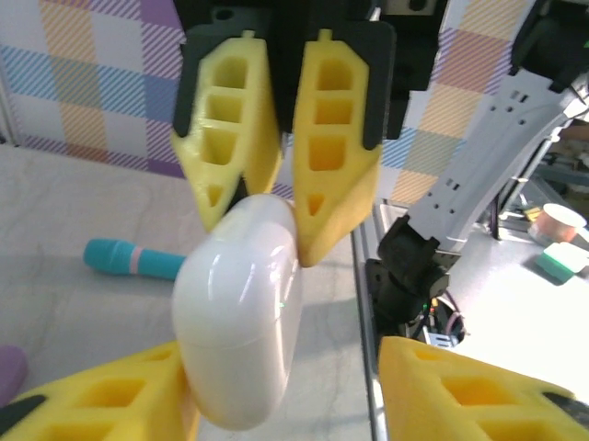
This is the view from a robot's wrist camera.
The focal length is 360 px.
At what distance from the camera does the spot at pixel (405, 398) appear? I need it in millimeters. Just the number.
73
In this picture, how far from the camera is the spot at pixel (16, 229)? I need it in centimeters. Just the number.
51.9
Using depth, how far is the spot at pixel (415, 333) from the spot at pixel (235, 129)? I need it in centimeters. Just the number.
45.6
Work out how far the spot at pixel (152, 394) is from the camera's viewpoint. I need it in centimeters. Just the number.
6.3
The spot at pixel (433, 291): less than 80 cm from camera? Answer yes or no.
yes
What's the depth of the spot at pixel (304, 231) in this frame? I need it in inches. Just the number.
3.9
